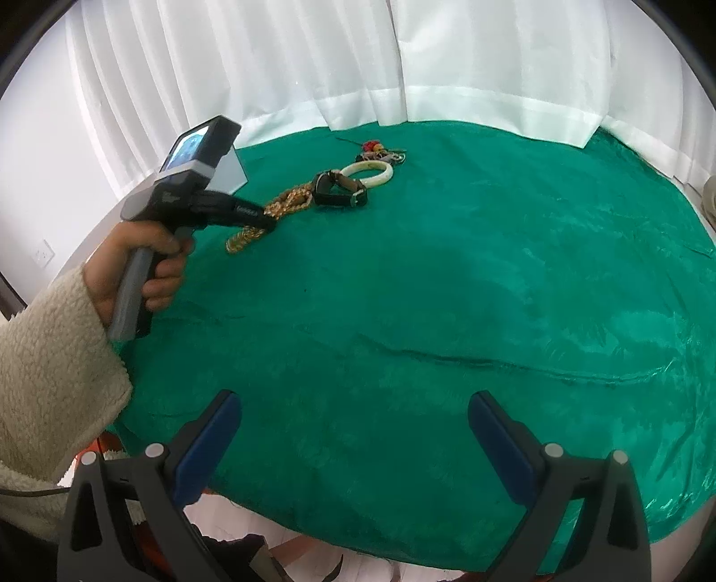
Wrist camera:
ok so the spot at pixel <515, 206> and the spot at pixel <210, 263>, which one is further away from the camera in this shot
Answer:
the spot at pixel <210, 263>
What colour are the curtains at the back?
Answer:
White
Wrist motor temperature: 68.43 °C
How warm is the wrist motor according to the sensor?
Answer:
The wrist motor is at 68.43 °C.
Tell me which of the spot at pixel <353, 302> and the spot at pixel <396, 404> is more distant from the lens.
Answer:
the spot at pixel <353, 302>
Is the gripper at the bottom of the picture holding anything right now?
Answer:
No, its two jaws are open with nothing held between them.
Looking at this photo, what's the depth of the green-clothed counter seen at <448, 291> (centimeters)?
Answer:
20.1 cm
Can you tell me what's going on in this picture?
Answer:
A hand in a fleecy cream sleeve holds a grey and black handheld device with a screen near a beaded rope-like item, a dark strap and a pale ring on a shiny green cloth, with white curtains behind.
